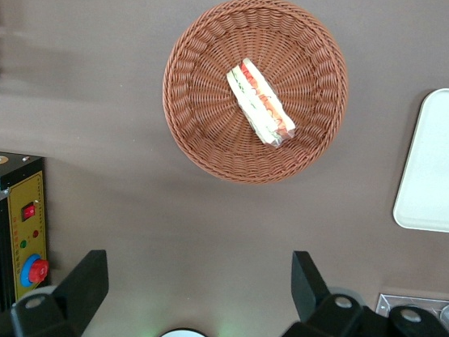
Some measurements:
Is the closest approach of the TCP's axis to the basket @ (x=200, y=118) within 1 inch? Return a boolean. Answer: False
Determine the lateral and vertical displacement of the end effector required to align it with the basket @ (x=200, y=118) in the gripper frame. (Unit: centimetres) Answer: To center the basket @ (x=200, y=118) on the tool axis, the gripper moves 3.0 centimetres to the left and 5.0 centimetres up.
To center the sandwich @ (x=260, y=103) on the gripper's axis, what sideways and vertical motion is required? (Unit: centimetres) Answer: It's 6.6 centimetres to the right and 7.7 centimetres up.
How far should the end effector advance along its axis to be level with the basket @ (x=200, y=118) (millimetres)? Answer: It's 403 millimetres.
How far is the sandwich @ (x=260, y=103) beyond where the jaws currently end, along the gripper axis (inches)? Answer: 12.4 inches along the approach axis.
